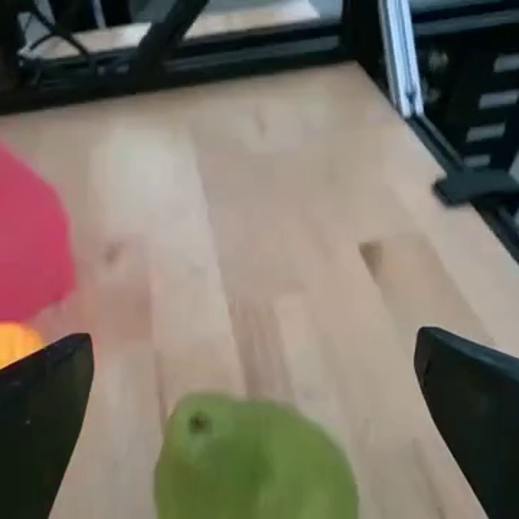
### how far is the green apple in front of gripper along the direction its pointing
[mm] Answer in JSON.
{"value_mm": 21}

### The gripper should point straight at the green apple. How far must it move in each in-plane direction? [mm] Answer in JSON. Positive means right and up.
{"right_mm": 3, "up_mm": -55}

